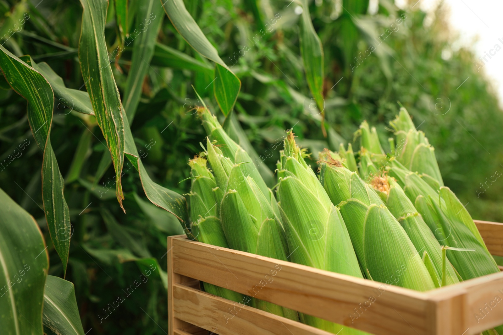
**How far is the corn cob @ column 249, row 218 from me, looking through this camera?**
Roughly 18.2 in.

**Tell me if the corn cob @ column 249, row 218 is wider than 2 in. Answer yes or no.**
Yes.

